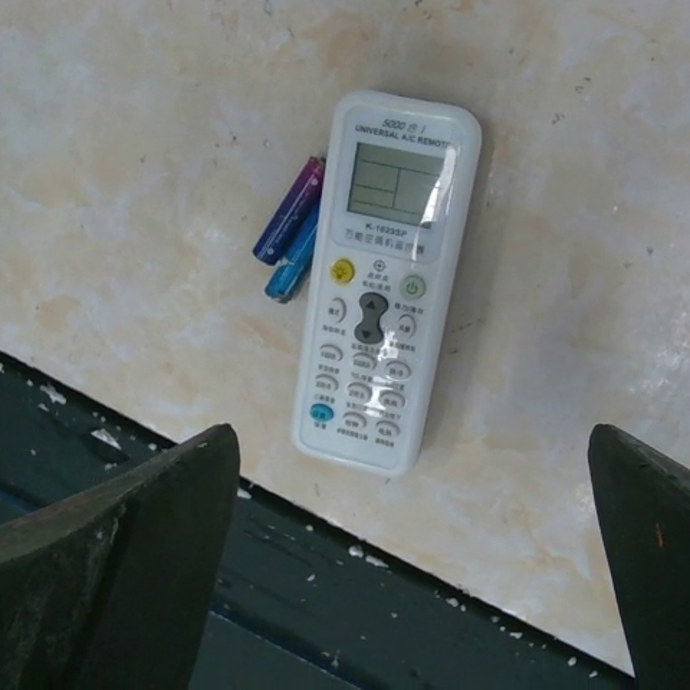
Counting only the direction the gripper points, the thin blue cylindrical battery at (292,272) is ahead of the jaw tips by 9 centimeters.
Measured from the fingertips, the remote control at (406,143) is 10 centimeters away.
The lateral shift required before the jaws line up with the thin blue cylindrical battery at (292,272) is 5 centimeters left.
